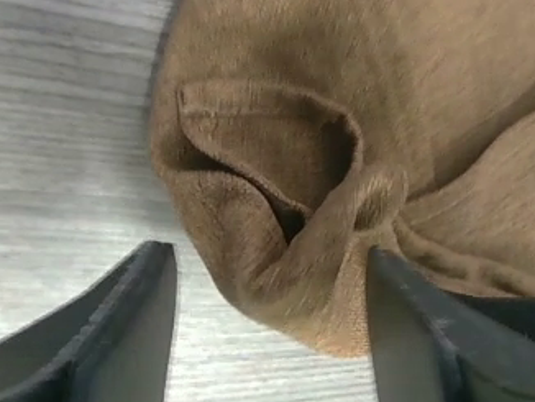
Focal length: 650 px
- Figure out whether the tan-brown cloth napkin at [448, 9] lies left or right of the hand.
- Right.
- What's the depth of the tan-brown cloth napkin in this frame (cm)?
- 21.1 centimetres.
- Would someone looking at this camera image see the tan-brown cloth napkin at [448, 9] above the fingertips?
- Yes.
